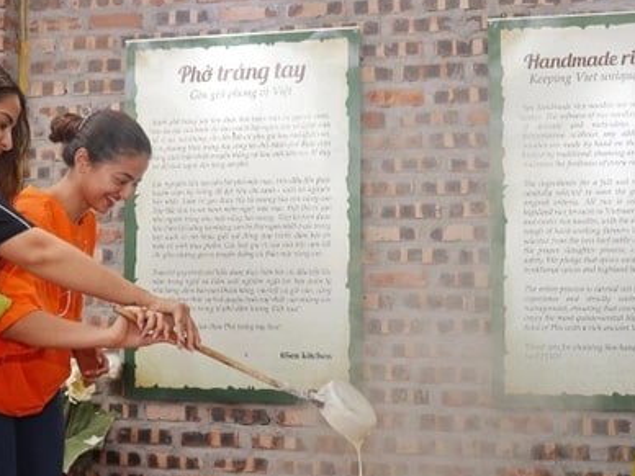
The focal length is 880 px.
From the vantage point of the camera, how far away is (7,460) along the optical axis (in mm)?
2142

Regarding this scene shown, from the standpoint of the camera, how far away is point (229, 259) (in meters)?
3.24

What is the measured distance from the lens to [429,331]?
3.12 meters

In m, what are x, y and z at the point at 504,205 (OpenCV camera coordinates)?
(0.65, -0.11, 3.07)

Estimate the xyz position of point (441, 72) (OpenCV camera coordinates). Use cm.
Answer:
(44, -59, 315)

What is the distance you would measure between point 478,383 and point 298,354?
0.65 m

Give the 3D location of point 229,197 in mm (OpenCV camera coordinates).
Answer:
(-323, -151, 3251)

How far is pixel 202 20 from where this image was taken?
131 inches

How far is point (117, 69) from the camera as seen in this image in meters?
3.37

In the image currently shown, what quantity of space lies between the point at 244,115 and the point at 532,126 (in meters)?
1.03

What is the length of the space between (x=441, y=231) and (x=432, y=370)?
1.62 feet

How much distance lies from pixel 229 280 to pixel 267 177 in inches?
15.9

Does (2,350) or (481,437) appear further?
(481,437)

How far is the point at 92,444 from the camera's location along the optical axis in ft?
9.97

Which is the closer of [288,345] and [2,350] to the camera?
[2,350]

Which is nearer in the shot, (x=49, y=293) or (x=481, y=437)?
(x=49, y=293)

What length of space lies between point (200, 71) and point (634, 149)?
5.15 feet

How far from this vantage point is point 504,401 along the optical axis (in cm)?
303

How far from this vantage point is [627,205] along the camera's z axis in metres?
2.99

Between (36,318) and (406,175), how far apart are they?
1524mm

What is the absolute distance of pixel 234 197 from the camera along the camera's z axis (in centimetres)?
325
